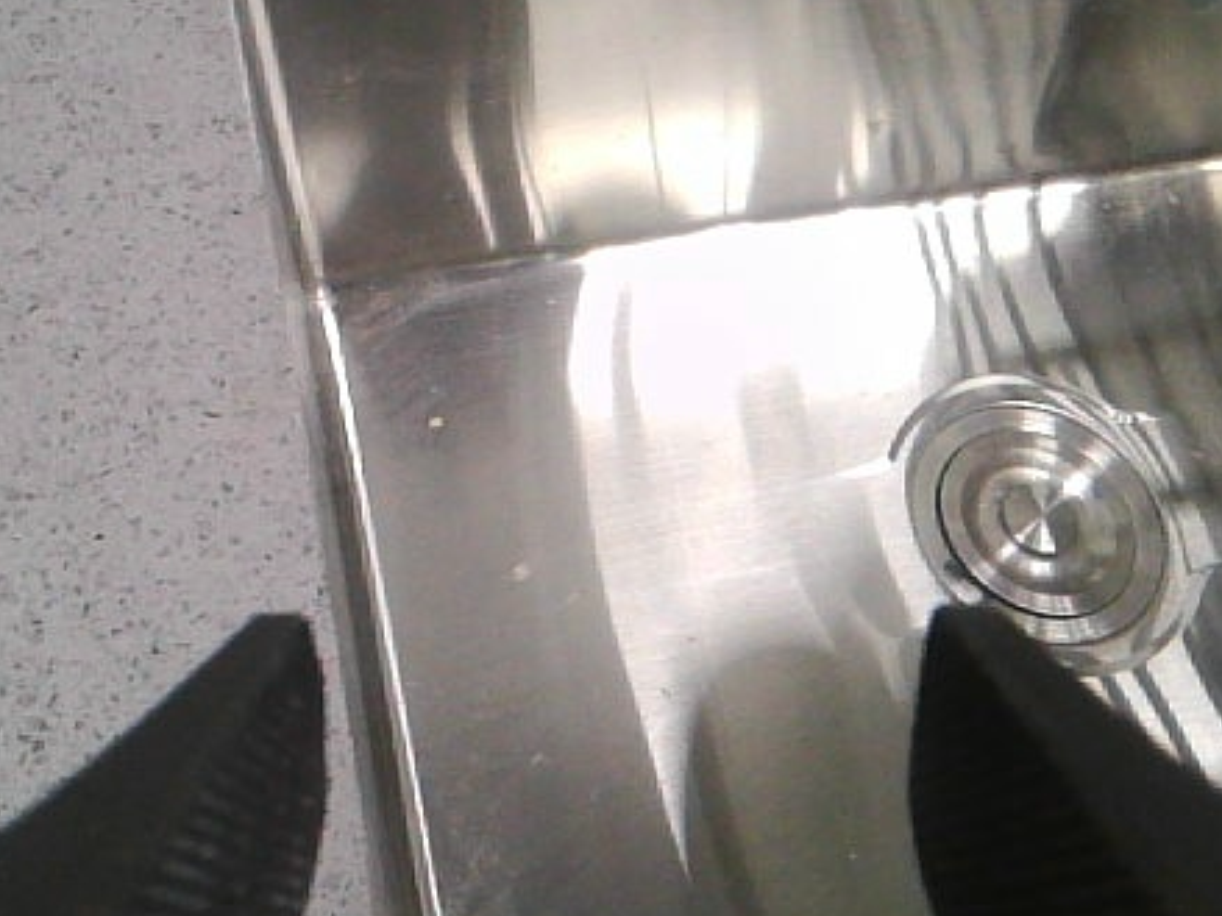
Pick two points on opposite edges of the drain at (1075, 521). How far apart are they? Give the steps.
True size ≈ 13.8 cm
Endpoints: (907, 423), (1198, 593)
Apparent size = √((1198 - 907)² + (593 - 423)²) = 337 px
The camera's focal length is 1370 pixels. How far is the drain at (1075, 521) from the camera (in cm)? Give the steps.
Depth = focal length × true size / apparent size = 1370 × 13.8 / 337 = 56.1 cm
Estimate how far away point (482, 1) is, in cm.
47.3
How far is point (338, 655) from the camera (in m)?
0.306
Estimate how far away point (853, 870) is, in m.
0.501
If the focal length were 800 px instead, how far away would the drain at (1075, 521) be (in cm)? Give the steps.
Depth = focal length × true size / apparent size = 800 × 13.8 / 337 = 32.8 cm
